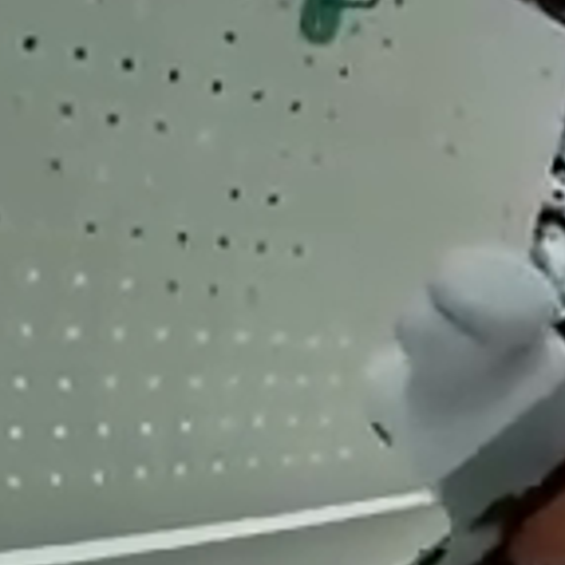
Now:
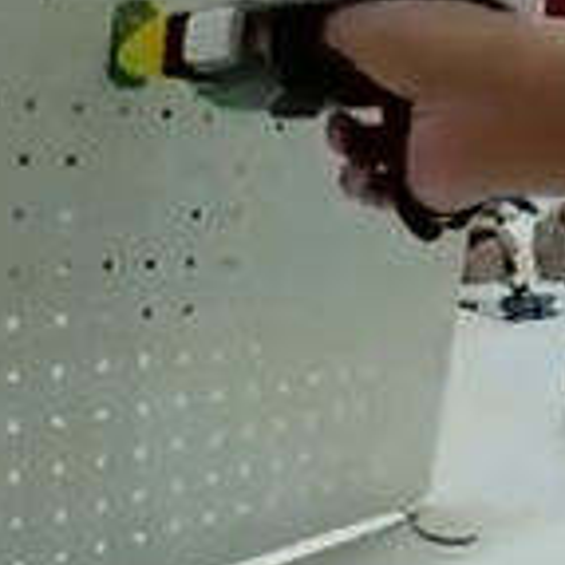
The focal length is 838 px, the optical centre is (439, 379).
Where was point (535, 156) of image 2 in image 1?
moved
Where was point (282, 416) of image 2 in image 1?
[331, 374]
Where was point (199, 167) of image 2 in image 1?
[286, 109]
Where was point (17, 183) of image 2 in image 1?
[109, 91]
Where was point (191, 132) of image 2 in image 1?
[283, 73]
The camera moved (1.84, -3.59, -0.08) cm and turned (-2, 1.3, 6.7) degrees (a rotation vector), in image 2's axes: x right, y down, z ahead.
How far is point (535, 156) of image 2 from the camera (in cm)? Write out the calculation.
Same point in image 1: it moved, so can't triangulate
Estimated depth ~ 22.8 cm
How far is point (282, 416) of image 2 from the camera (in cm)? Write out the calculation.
Same point in image 1: (331, 374)
Lens distortion: small
Corrected for the turn = (331, 374) rotated by (2, -1.3, -6.7) degrees = (310, 359)
Parallax in y = 359 - 416 = -57 px
Pixels from centre = 359 - 379 = -20 px
Depth = (focal length * move down - pixels from centre * move ahead) / parallax = (838 * (-3.59) - (-20) * (-0.08)) / (-57) = (-3008.42 - 1.6) / (-57) = -3010.02 / (-57) = 52.8 cm
